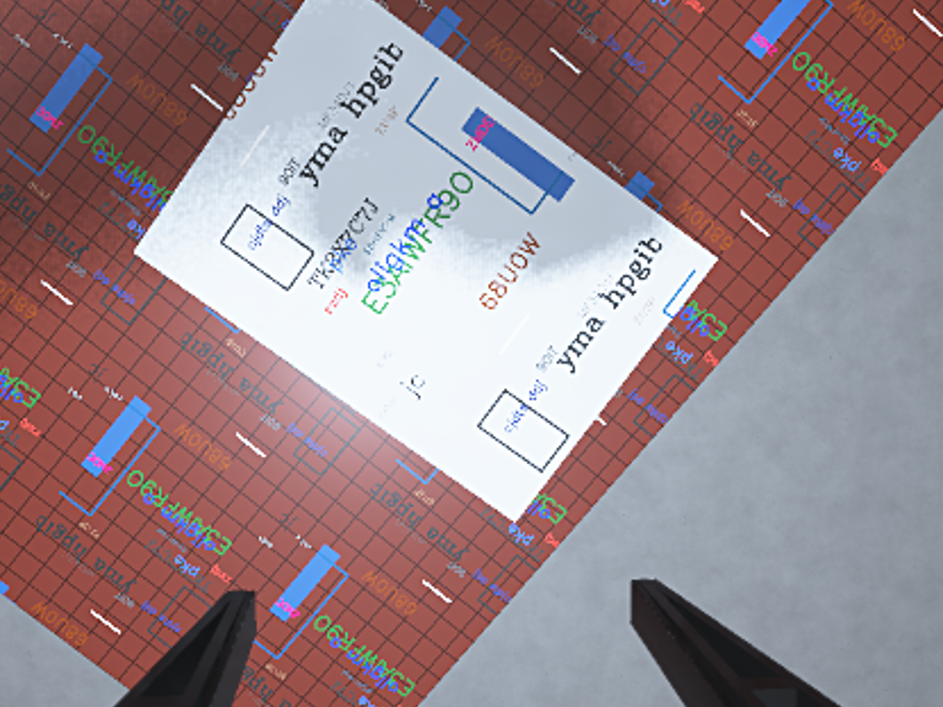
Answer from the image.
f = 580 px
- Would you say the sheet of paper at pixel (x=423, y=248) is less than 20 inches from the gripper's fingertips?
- yes
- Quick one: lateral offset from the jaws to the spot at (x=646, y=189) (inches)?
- 5.9 inches right
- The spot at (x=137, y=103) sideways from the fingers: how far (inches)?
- 6.4 inches left
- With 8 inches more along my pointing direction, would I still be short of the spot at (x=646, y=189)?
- yes
